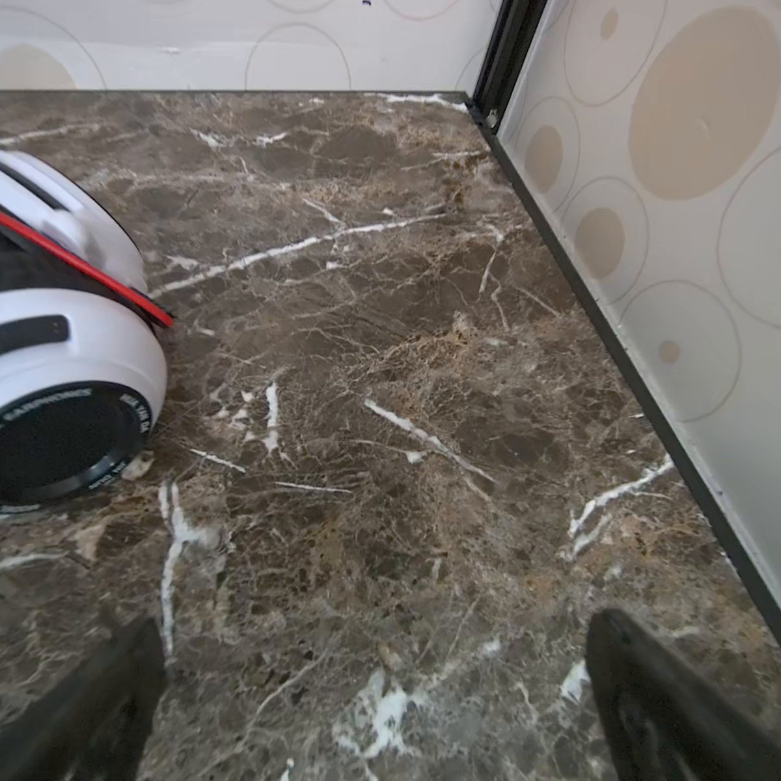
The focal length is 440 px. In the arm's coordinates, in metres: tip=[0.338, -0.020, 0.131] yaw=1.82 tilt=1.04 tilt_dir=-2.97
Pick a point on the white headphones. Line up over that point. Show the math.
White headphones: pixel (4, 378)
Going straight down, the gripper lands at: (340, 658)
Offset right in the picture ≈ -0.116 m
Offset up in the picture ≈ 0.070 m
Picture right, in the arm's axes = (cos(yaw), sin(yaw)) = (cos(1.82), sin(1.82)) = (-0.247, 0.969)
Picture up, in the arm's axes = (-sin(yaw), cos(yaw)) = (-0.969, -0.247)
Move = offset right × picture right + offset up × picture up = -0.116 × (-0.247, 0.969) + 0.070 × (-0.969, -0.247) = (-0.039, -0.130) m
New position = tip + move = (0.338, -0.020) + (-0.039, -0.130) = (0.299, -0.150) m
Length of the move = √((-0.039)² + (-0.130)²) = 0.136 m
Lined up before the move (within 0.02 m)? 0.136 ≥ 0.02, so no
